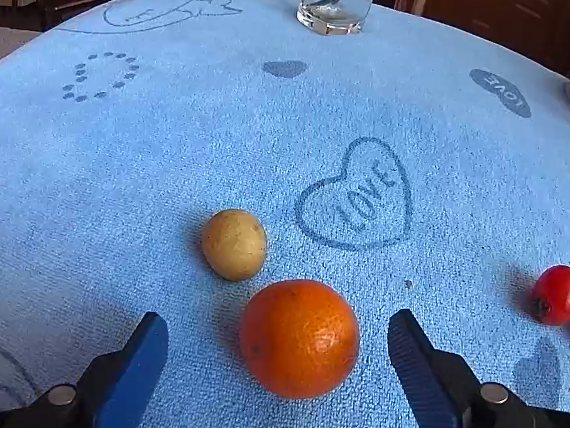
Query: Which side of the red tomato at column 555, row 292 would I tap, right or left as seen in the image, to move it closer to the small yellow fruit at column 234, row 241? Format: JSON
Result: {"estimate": "right"}
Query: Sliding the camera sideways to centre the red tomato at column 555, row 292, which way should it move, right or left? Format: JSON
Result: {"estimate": "right"}
